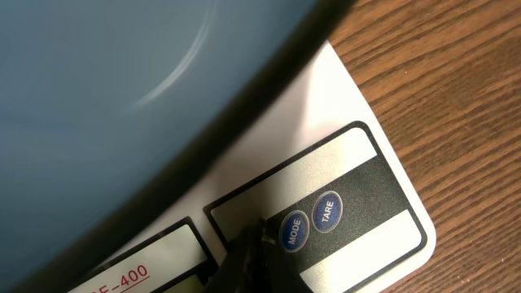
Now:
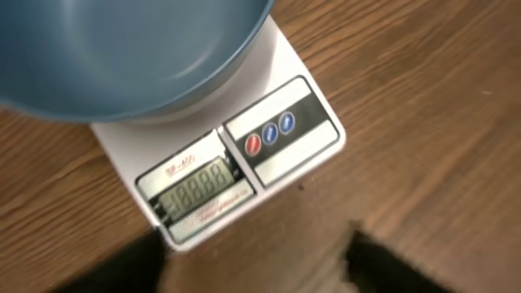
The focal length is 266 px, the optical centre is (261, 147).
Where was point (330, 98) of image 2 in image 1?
[402, 158]
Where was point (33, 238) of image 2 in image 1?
out of view
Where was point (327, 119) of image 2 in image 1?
[405, 207]
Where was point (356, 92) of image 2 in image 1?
[447, 148]
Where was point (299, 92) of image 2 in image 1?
[355, 154]
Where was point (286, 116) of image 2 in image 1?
[328, 200]
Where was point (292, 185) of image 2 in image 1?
out of view
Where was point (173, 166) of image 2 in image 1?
[105, 287]
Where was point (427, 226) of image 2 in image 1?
out of view
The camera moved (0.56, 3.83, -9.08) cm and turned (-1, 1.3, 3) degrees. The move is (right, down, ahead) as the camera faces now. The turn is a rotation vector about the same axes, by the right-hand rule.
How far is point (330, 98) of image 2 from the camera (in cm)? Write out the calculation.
Same point in image 1: (402, 158)
Lens distortion: small
Without the rotation = (402, 158) rotated by (1, -1.3, -3) degrees = (395, 146)
Shift in x = 395 - 330 = 65 px
Pixels from centre = 395 - 261 = 134 px
Depth = (focal length * move right - pixels from centre * move ahead) / shift = (266 * 0.56 - 134 * (-9.08)) / 65 = (148.96 - (-1216.72)) / 65 = 1365.68 / 65 = 21.0 cm
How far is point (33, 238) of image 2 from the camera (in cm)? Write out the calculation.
Same point in image 1: out of view, so can't triangulate
Depth: about 20.0 cm
